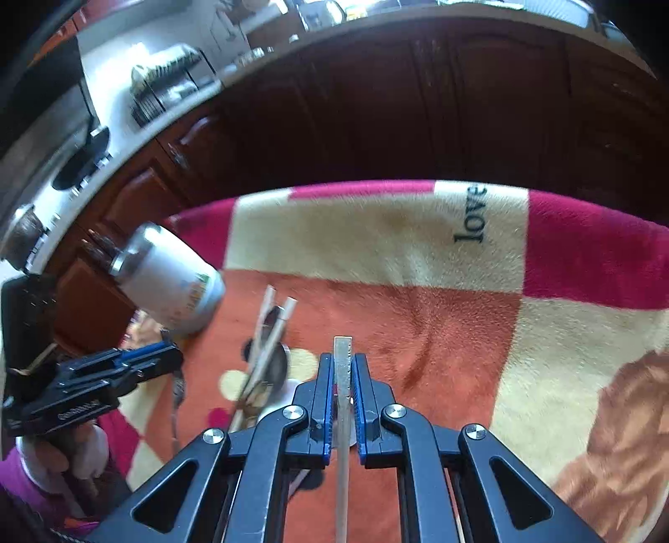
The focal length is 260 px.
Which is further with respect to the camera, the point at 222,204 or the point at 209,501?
the point at 222,204

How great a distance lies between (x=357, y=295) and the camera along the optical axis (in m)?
0.23

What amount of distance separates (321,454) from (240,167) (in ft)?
3.87

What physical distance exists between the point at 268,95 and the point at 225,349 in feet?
3.24

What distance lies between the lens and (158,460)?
0.20 m

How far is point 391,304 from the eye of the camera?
213 millimetres

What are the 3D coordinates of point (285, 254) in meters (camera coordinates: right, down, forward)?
(-0.056, -0.047, 0.276)

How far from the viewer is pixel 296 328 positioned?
0.24m

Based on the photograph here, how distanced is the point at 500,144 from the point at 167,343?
94.2 centimetres

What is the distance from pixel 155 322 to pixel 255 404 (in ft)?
0.91

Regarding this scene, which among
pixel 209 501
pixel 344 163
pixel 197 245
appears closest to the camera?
pixel 209 501

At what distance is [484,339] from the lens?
0.550 feet

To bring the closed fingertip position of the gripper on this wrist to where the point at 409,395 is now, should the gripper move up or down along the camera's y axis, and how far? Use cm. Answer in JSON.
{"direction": "down", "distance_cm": 3.5}

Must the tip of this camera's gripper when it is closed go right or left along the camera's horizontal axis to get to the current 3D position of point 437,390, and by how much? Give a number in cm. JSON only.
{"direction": "right", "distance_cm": 7.0}

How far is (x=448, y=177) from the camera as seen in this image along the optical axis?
2.673 feet

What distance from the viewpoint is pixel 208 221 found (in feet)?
1.16

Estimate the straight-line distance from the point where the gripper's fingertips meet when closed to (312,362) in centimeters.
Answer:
9.0

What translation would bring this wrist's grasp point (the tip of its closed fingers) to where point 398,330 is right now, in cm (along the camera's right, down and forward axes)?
(4.8, -1.0, 7.2)

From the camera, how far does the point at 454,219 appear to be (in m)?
0.19

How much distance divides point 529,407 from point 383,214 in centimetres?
19.9

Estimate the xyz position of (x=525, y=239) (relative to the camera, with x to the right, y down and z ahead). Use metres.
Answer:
(0.148, -0.045, 0.160)

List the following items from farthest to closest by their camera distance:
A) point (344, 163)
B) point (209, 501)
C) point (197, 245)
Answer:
point (344, 163) > point (197, 245) > point (209, 501)

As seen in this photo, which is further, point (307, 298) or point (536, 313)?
point (307, 298)

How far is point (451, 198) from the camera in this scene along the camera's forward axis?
0.625 ft

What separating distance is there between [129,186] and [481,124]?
114.2cm

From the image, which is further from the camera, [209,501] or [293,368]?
[293,368]

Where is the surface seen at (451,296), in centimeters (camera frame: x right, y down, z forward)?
(9.0, 0.0, 19.0)
